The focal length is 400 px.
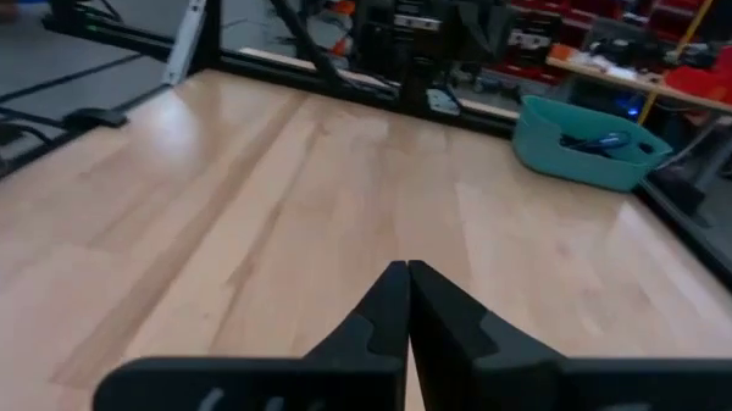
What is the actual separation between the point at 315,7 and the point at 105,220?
2232 mm

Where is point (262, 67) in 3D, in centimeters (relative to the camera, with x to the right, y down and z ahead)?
(-17.8, -23.8, 68.8)

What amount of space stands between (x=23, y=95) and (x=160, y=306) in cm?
274.6

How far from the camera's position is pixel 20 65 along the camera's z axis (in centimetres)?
251.8

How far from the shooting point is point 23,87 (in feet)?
7.492

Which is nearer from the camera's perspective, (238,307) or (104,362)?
(104,362)

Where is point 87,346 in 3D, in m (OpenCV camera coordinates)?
(-0.163, 0.083, 0.230)

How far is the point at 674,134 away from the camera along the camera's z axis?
9.926ft

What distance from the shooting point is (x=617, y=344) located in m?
0.323

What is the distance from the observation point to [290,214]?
0.379m

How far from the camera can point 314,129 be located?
1.824ft

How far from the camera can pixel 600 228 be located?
19.16 inches

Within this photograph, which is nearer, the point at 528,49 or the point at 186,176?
the point at 186,176

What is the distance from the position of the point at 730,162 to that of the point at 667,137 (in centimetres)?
58.2

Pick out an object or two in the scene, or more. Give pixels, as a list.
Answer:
- blue-purple cable [595, 142]

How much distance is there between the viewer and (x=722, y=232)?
235.2 centimetres

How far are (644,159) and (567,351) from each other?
0.425 m

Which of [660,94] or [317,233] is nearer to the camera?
[317,233]
